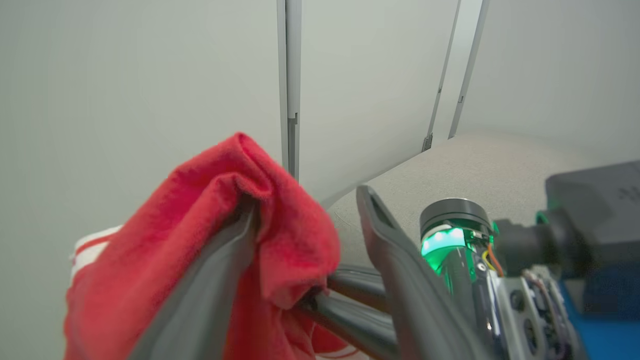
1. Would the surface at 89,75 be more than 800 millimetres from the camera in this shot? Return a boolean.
false
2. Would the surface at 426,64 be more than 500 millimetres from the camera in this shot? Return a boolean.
true
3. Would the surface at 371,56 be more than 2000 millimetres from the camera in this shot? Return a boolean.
false
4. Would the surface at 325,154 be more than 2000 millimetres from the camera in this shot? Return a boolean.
false
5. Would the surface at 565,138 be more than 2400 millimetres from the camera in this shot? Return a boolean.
false
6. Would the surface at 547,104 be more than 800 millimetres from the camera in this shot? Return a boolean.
true
